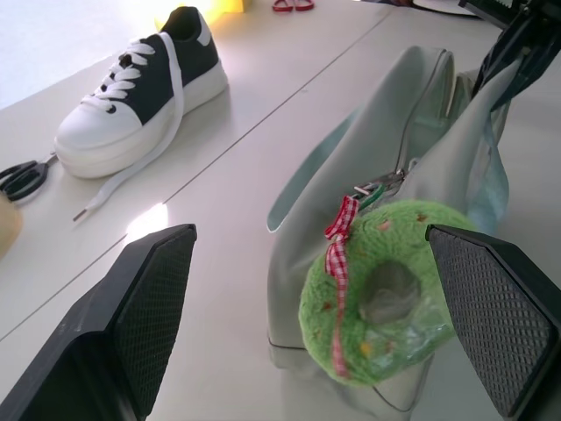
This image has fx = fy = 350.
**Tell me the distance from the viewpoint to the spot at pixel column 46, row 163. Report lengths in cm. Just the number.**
40.6

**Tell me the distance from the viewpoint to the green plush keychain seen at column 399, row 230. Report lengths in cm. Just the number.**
12.1

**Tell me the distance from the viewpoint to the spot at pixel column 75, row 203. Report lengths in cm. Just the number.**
36.7

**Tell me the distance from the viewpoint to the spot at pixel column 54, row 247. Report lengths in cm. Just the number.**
33.0

